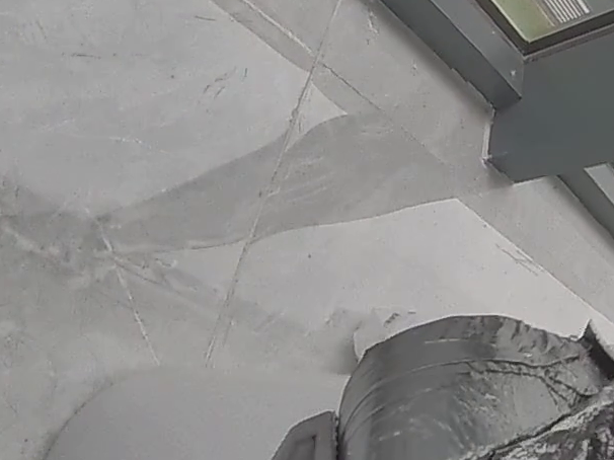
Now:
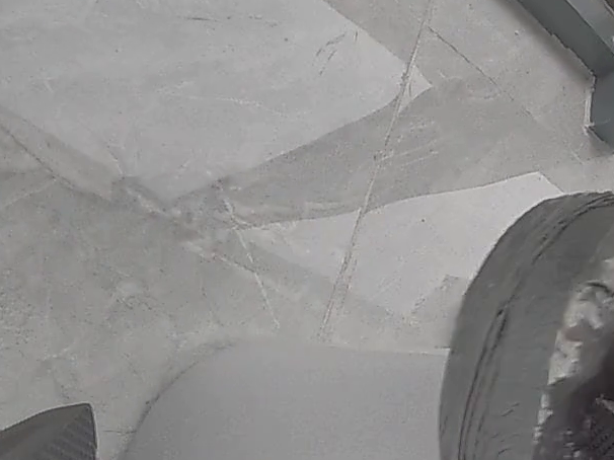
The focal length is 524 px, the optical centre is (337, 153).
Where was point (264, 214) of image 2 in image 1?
[145, 252]
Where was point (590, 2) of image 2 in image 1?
[489, 37]
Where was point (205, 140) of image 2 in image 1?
[85, 178]
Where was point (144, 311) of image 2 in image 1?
[22, 349]
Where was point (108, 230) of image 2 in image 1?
out of view
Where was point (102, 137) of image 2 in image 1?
out of view
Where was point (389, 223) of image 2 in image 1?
[274, 259]
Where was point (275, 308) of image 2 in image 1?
[155, 345]
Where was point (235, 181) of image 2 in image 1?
[115, 220]
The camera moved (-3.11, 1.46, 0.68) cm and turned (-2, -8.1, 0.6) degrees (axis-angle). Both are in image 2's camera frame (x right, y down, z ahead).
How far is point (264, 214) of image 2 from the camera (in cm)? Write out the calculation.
In image 1: (145, 252)
Lens distortion: too large to triangulate
Estimated depth ≈ 34.5 cm
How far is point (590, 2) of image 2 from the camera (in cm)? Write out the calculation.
In image 1: (489, 37)
Lens distortion: too large to triangulate
Estimated depth ≈ 56.8 cm
